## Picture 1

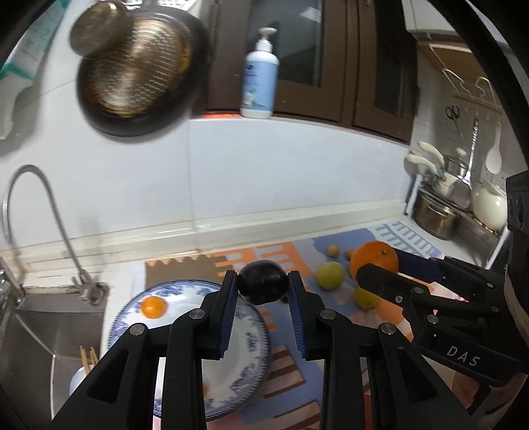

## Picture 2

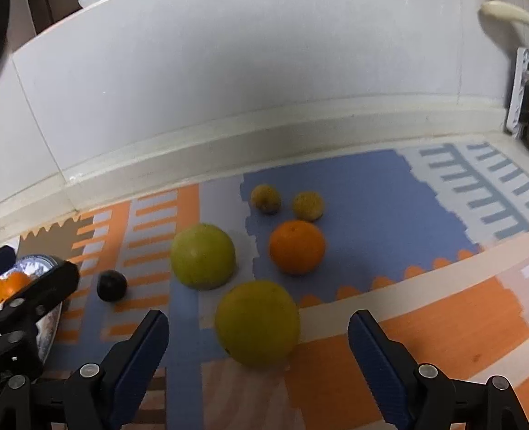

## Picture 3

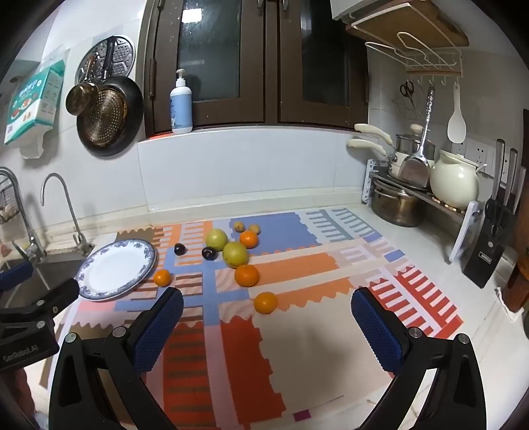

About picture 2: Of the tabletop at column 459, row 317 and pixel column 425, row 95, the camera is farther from pixel column 425, row 95.
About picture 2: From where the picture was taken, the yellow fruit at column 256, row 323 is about 13 centimeters away.
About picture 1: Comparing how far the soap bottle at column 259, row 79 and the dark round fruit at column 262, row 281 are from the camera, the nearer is the dark round fruit.
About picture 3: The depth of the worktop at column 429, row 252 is 40 centimeters.
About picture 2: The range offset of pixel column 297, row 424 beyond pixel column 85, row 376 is 6 centimeters.
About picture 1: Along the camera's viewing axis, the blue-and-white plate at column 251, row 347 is 22 centimeters out.
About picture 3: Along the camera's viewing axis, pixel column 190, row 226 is 52 centimeters out.
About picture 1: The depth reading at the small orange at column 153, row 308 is 23 centimeters.
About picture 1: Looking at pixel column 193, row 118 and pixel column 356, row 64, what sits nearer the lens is pixel column 193, row 118.
